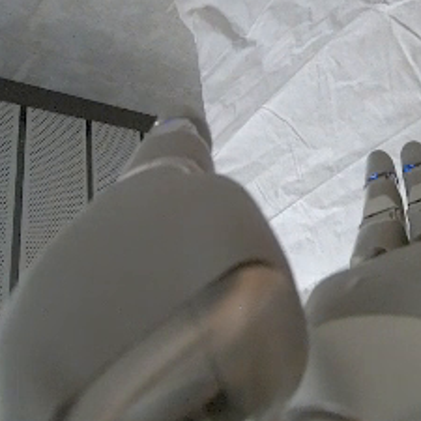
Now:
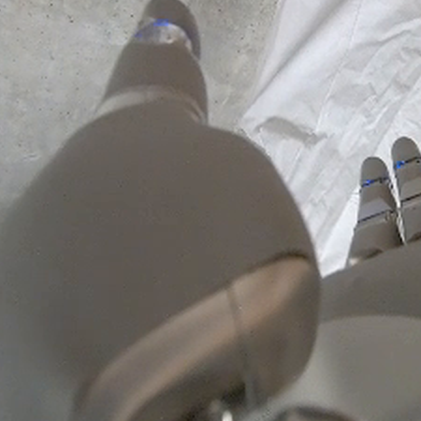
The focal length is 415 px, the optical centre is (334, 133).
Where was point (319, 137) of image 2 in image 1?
[248, 43]
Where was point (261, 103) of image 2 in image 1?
out of view
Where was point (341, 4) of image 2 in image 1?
out of view
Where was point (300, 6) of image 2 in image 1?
out of view
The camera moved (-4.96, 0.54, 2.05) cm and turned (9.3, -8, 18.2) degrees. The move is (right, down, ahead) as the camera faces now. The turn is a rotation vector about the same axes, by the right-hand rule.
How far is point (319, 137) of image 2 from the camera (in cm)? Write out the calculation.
Match in image 1: (248, 43)
Lens distortion: small, but non-square pixels can throw off triangulation
Depth ≈ 91.8 cm
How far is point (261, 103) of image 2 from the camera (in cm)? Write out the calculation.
Match in image 1: out of view, so can't triangulate
Depth ≈ 109.0 cm
